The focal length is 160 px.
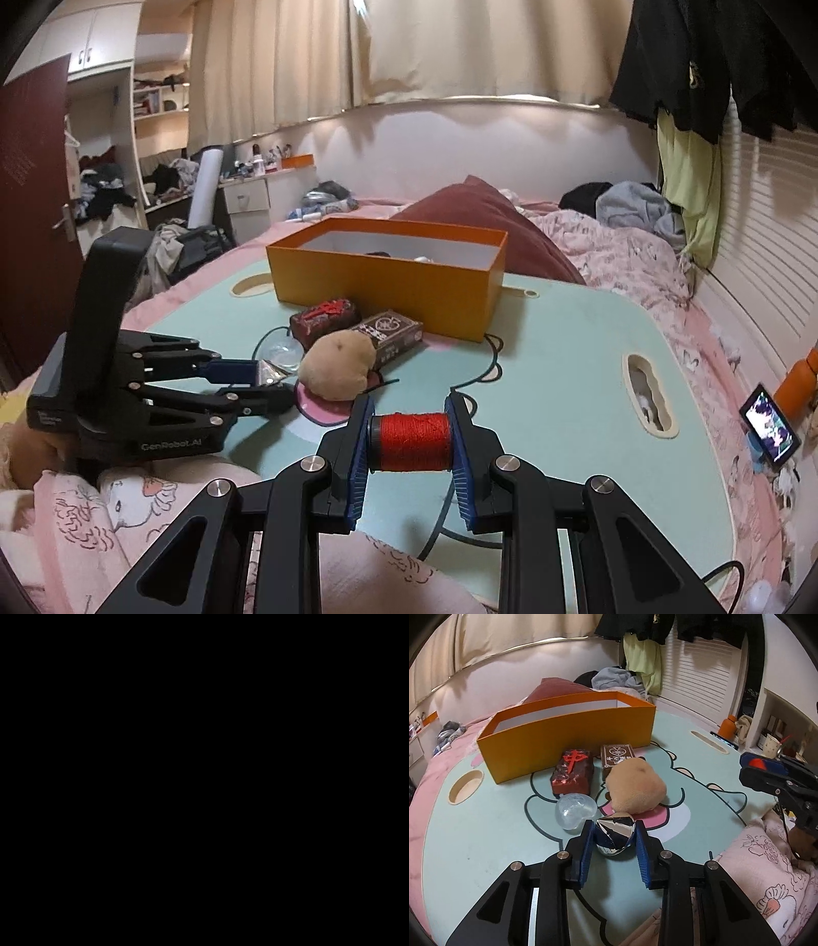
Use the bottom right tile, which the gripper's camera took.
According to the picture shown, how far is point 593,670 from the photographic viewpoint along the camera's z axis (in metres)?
1.112

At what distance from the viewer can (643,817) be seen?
0.470ft

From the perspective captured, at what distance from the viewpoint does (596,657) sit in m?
1.074

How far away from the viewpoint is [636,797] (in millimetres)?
126

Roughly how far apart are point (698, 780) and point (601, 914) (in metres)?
0.186

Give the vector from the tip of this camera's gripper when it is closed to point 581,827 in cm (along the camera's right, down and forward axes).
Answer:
(-2.7, 0.2, 0.2)

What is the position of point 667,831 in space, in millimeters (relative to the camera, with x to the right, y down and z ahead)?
(49, 42, 132)

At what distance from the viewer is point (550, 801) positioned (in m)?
0.154

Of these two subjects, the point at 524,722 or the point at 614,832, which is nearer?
the point at 614,832

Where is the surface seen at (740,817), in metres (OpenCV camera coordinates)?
(0.154, 0.038, 0.140)

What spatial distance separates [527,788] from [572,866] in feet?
0.426

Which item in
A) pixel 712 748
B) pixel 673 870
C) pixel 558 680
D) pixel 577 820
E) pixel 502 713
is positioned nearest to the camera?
pixel 673 870

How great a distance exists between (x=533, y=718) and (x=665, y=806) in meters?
0.260

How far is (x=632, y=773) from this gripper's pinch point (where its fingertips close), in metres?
0.048

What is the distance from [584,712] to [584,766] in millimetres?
64

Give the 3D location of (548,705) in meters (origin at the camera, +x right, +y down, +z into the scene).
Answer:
(-0.114, -0.144, 0.241)

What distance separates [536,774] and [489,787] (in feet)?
0.239

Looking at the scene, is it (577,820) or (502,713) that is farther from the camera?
(502,713)

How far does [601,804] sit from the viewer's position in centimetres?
15.4

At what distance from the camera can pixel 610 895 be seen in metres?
0.091

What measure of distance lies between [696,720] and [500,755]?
36.69 inches

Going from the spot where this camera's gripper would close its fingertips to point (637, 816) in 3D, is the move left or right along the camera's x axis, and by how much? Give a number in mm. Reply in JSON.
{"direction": "right", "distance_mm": 23}

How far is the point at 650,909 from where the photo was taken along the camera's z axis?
8.2 cm

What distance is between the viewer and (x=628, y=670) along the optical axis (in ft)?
3.227

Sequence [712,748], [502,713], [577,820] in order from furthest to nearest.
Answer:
[712,748] > [502,713] > [577,820]

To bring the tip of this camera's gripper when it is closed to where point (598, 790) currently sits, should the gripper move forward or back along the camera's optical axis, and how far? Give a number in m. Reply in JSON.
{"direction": "forward", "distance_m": 0.037}

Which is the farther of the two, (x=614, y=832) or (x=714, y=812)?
(x=714, y=812)
